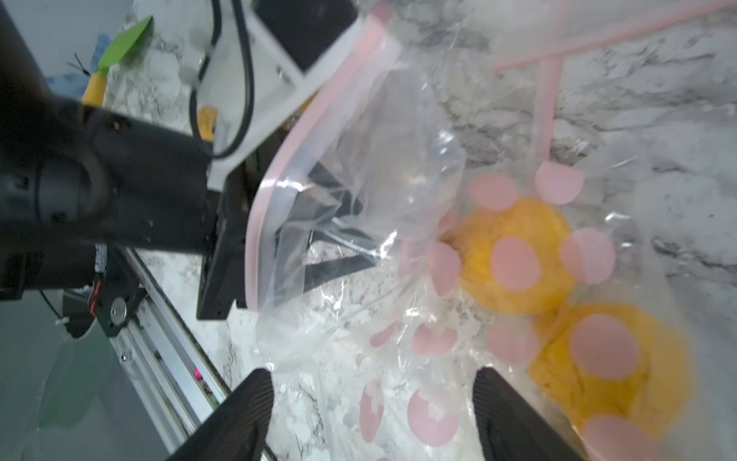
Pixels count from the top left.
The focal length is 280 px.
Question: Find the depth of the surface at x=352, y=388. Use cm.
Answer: approximately 23.4 cm

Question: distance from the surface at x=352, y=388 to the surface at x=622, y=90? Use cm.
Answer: approximately 28.9 cm

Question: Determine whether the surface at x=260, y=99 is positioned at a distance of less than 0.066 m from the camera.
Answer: no

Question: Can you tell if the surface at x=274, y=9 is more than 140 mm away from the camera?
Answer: no

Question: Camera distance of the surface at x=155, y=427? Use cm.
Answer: approximately 30.2 cm

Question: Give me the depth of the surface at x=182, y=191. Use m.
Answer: approximately 0.105 m

